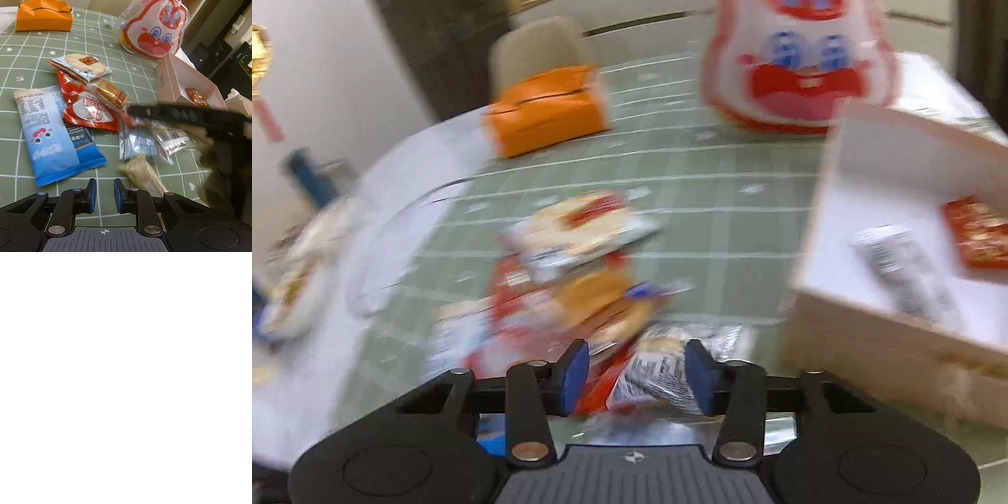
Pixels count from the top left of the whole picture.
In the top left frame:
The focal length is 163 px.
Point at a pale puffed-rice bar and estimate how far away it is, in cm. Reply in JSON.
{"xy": [144, 176], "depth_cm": 21.0}
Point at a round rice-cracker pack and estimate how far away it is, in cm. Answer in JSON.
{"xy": [83, 65], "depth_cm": 27.1}
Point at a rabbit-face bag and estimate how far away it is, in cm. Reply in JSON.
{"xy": [156, 32], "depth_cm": 34.5}
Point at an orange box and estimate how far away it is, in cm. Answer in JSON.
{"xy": [43, 17], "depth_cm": 29.6}
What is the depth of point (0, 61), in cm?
24.3
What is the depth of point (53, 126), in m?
0.202
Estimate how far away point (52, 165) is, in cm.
17.9
